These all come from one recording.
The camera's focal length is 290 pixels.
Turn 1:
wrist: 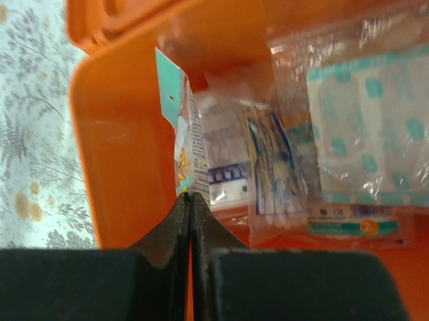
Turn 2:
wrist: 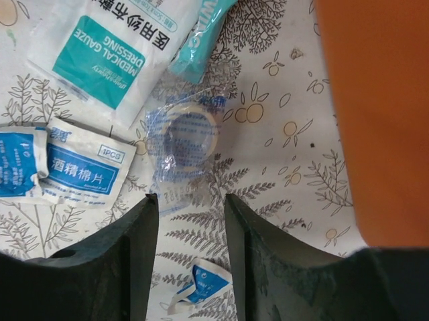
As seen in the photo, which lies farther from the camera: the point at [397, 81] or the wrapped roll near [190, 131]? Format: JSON {"result": "wrapped roll near [190, 131]"}
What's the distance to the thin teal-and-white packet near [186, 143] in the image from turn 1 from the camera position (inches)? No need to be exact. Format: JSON {"result_in": 6}
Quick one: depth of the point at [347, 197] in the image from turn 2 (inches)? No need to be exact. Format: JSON {"result_in": 8}
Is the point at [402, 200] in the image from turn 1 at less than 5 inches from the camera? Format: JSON {"result": false}
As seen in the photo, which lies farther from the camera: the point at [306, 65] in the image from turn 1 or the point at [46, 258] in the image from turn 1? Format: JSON {"result": "point at [306, 65] in the image from turn 1"}
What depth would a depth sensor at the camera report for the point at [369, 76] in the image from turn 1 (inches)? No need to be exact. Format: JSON {"result_in": 7}
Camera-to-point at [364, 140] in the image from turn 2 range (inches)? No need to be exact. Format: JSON {"result_in": 6}
